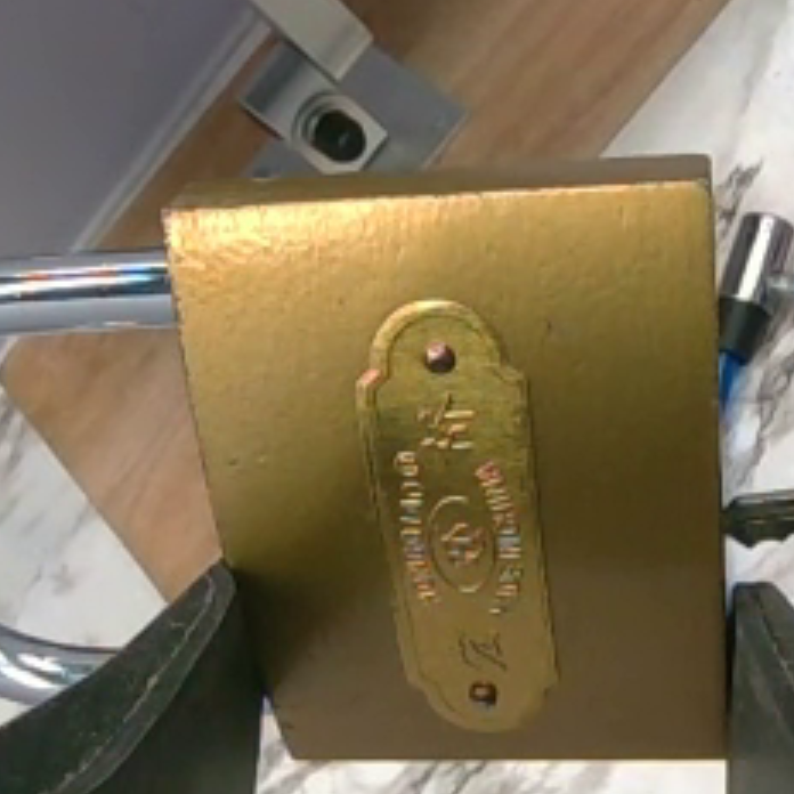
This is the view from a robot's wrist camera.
**Question:** how wide would u say the brass padlock seen at (453, 371) is
**Answer:** Around 49 millimeters

**Question:** What's the z-distance of the brass padlock seen at (453, 371) from the camera?
**Answer:** Around 123 millimeters

